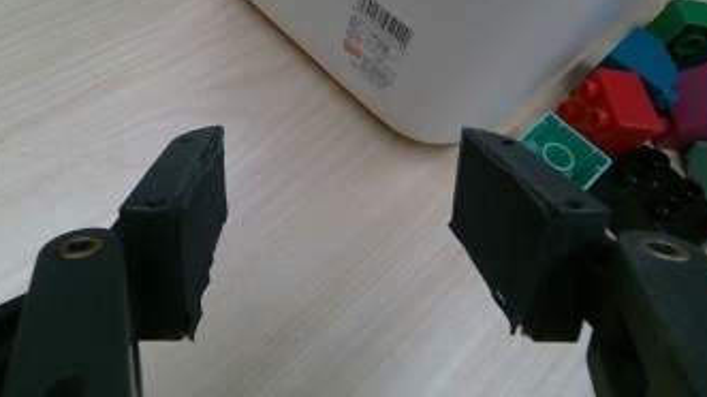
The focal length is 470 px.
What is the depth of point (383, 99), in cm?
18.9
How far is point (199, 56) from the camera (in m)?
0.22
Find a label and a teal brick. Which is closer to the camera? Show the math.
Label: at (381, 35), depth ~ 16.8 cm
Teal brick: at (554, 139), depth ~ 19.8 cm
Compare the depths: 16.8 < 19.8
Closer: label
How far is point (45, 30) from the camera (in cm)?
22.1
